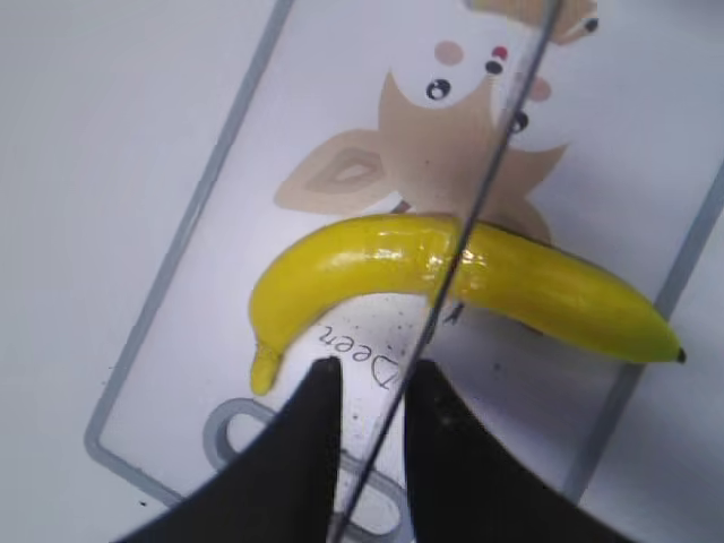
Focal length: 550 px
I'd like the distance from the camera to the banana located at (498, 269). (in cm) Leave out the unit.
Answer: 21.9
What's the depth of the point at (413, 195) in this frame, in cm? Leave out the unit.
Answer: 25.6
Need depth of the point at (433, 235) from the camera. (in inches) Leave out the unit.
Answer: 8.8
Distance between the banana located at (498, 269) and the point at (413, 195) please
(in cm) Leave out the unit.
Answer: 5.8
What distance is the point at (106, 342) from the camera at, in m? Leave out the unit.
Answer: 0.283
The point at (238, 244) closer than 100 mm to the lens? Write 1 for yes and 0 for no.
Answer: 0
